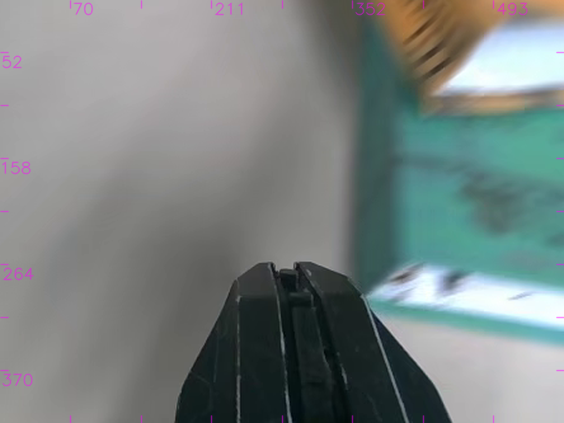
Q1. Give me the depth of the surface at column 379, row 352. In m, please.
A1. 0.067 m

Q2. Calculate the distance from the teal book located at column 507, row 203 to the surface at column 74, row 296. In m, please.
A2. 0.110 m

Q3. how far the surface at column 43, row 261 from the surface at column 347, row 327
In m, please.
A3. 0.089 m

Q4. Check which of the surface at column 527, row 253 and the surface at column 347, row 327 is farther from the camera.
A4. The surface at column 527, row 253

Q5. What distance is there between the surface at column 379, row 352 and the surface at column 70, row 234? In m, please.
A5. 0.094 m

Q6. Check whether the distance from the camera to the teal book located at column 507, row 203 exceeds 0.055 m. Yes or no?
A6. Yes

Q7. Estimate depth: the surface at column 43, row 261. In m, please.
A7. 0.124 m

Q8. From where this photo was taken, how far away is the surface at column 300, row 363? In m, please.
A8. 0.066 m

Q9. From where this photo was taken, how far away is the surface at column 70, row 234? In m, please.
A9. 0.129 m

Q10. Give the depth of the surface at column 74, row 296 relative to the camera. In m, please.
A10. 0.121 m

